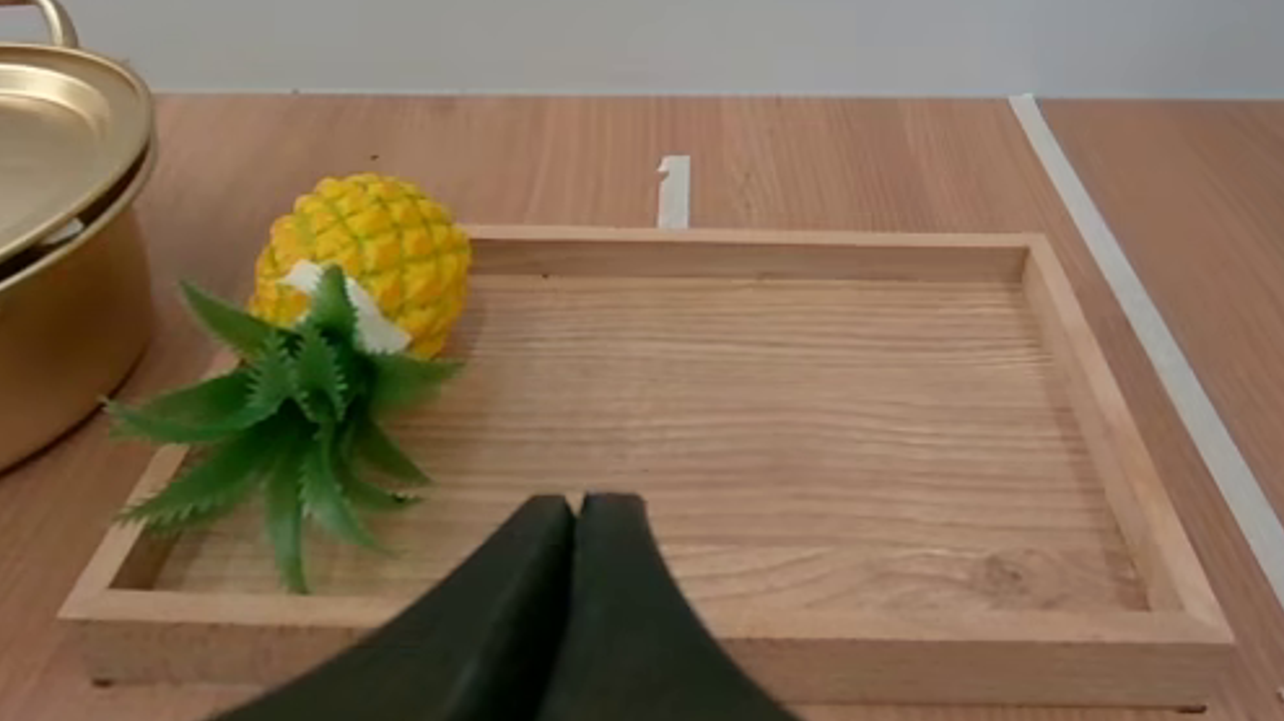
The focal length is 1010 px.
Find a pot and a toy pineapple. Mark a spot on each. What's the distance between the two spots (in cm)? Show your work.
Pot: pixel (6, 307), depth ≈ 25.7 cm
Toy pineapple: pixel (359, 299), depth ≈ 26.0 cm
Difference in the image plane ≈ 9.1 cm
Depth difference = 26.0 - 25.7 = 0.3 cm
Distance = √(difference in the image plane² + depth difference²) = √(9.1² + 0.3²) = 9.1 cm
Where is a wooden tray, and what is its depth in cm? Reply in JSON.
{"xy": [878, 442], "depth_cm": 28.9}
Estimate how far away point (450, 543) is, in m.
0.258
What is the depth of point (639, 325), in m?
0.329
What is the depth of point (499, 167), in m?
0.429
